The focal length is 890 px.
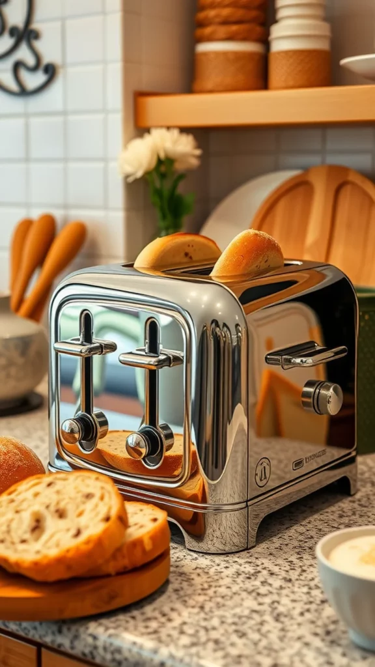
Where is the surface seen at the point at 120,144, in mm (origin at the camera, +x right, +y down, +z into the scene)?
(-115, -324, 1528)

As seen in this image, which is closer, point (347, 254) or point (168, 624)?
point (168, 624)

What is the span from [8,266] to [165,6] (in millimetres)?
576

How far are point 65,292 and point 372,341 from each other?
0.44 meters

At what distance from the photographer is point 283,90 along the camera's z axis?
1386mm

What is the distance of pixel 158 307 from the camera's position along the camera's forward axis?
915 millimetres

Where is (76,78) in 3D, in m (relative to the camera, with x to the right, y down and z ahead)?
(-0.20, -0.45, 1.57)

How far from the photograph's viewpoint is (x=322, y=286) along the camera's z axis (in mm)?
1027

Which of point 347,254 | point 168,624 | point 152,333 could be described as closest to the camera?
point 168,624

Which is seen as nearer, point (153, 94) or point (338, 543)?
point (338, 543)

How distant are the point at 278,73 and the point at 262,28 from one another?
0.13 meters

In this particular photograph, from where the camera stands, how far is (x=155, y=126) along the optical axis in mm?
1514

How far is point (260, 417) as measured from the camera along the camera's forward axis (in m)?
0.93

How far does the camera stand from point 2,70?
1667mm

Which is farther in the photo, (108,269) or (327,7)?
(327,7)

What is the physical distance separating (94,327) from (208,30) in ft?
2.38

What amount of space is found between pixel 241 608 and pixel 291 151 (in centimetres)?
99

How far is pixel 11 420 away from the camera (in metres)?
1.42

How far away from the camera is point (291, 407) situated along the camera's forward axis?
38.5 inches

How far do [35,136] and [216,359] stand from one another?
35.9 inches

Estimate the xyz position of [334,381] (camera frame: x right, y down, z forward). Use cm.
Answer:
(17, 6, 105)

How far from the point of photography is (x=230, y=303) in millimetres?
889

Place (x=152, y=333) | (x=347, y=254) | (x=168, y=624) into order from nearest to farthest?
(x=168, y=624)
(x=152, y=333)
(x=347, y=254)
